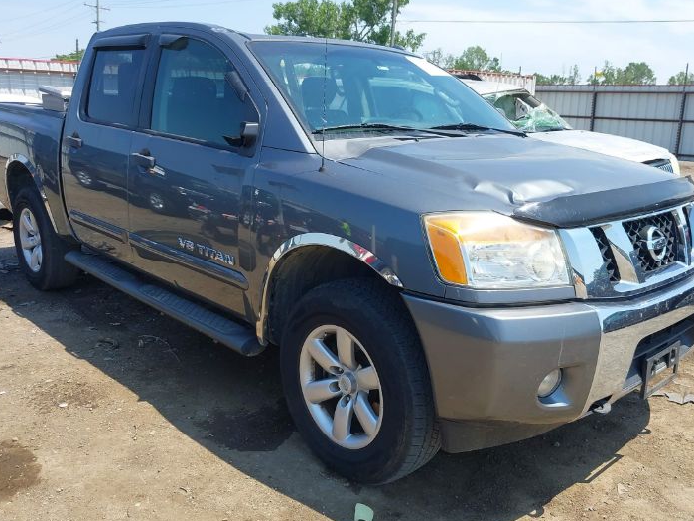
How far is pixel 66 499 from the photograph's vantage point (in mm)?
2844

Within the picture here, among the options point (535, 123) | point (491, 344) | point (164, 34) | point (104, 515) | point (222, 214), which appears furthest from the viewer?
point (535, 123)

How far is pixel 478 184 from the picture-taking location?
8.50ft

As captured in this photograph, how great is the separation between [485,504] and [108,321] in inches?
127

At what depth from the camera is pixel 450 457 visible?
10.4 feet

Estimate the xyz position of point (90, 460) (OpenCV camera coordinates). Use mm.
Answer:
(-1174, 918, 3133)

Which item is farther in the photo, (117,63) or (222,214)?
(117,63)

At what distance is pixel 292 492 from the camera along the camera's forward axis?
289 centimetres

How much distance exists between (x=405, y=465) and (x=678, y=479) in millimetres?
1324

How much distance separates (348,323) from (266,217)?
2.18 ft

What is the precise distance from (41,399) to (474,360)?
8.45ft

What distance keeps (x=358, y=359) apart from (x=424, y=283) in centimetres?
58

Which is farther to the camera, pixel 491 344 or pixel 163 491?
pixel 163 491

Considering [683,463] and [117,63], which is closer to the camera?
[683,463]

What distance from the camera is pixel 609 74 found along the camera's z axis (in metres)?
72.8

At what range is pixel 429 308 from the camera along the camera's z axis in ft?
7.85

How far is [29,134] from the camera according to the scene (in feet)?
16.9

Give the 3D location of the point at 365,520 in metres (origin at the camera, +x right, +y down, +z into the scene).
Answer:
(0.08, 1.04, 2.69)

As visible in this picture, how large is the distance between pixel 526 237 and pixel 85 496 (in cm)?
210

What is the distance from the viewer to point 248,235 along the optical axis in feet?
10.2

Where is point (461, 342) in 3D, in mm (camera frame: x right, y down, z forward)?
(400, 286, 2331)

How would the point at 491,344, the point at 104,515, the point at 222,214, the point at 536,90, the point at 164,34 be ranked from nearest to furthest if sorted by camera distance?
the point at 491,344, the point at 104,515, the point at 222,214, the point at 164,34, the point at 536,90

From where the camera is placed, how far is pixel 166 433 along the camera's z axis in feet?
11.1
